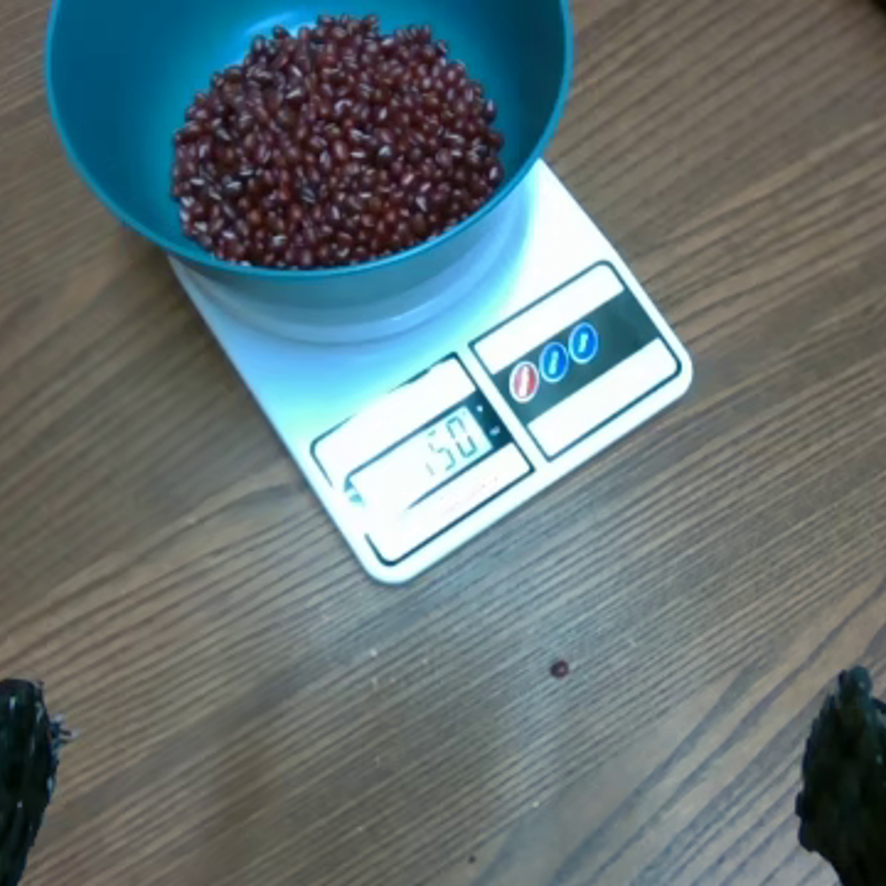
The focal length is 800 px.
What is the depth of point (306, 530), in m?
0.314
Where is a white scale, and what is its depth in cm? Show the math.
Position in the image: (444, 404)
Edges: (280, 430), (595, 224)
Size in pixels = sqrt((595 - 280)**2 + (430 - 224)**2) = 376 px
True size ~ 15.1 cm
Distance from the camera = focal length * true size / size in pixels = 800 * 15.1 / 376 = 32.1 cm
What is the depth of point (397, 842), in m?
0.285
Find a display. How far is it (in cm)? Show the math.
Position in the image: (431, 456)
Edges: (364, 500), (478, 427)
Size in pixels = sqrt((478 - 364)**2 + (500 - 427)**2) = 135 px
True size ~ 5.1 cm
Distance from the camera = focal length * true size / size in pixels = 800 * 5.1 / 135 = 30.2 cm
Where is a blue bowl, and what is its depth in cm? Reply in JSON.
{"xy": [136, 50], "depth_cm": 28.4}
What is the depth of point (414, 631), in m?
0.305
